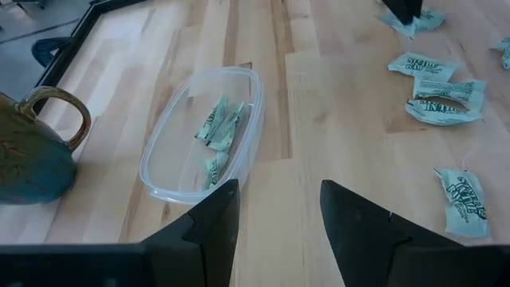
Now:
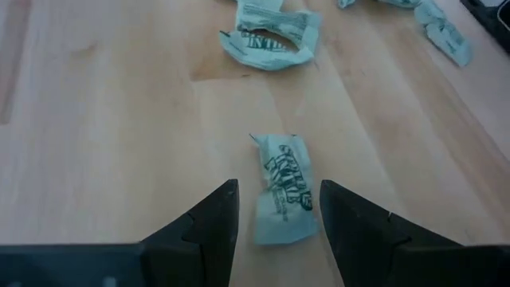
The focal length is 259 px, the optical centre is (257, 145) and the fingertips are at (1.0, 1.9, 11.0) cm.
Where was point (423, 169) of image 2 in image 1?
out of view
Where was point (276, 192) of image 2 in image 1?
[458, 205]
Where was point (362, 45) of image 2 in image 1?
out of view
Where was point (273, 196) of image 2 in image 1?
[456, 207]
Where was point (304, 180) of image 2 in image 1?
[479, 200]
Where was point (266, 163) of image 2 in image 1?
[447, 188]
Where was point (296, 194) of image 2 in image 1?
[474, 208]
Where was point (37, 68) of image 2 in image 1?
[298, 128]
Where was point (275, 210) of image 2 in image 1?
[460, 216]
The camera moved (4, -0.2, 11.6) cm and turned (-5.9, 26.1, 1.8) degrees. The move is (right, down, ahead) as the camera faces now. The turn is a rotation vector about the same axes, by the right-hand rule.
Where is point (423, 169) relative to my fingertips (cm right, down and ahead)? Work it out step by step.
Same point in image 1: out of view, so can't triangulate
Estimated depth ~ 13.9 cm
Right of the camera = (x - centre x) * depth / focal length = (423 - 257) * 13.9 / 259 = 8.9 cm
Down from the camera = (y - centre y) * depth / focal length = (169 - 145) * 13.9 / 259 = 1.3 cm
From the fingertips = (right, down, depth) - fingertips = (8.9, 1.3, 13.9) - (1.0, 1.9, 11.0) = (7.9, -0.6, 2.9) cm
Between the fingers? no
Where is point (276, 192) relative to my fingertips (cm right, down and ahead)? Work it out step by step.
Same point in image 1: (458, 205)
Lens distortion: small, but the parallax is too slight for a reliable depth
Estimated depth ~ 11.1 cm
Right of the camera = (x - centre x) * depth / focal length = (276 - 257) * 11.1 / 259 = 0.8 cm
Down from the camera = (y - centre y) * depth / focal length = (192 - 145) * 11.1 / 259 = 2.0 cm
From the fingertips = (right, down, depth) - fingertips = (0.8, 2.0, 11.1) - (1.0, 1.9, 11.0) = (-0.2, 0.1, 0.1) cm
Between the fingers? yes
